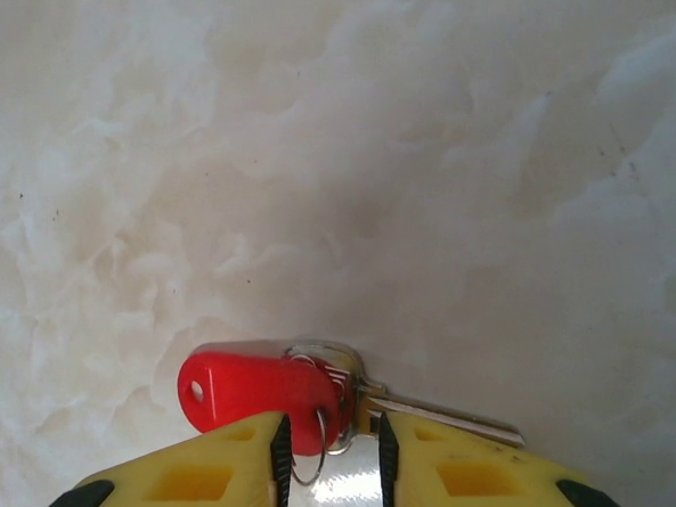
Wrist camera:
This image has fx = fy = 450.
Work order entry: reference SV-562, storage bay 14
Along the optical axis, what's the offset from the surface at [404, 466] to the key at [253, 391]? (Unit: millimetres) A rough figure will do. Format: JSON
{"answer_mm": 33}
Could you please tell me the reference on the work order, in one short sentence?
The reference on the work order is SV-562.
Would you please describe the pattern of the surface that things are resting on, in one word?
Marbled
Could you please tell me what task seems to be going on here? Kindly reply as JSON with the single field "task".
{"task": "grasping a key with a red tag"}
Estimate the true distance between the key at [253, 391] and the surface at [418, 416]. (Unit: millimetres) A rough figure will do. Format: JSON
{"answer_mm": 40}
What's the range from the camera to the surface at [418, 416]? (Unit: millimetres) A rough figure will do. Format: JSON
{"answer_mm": 85}
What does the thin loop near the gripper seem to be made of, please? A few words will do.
Shiny metal
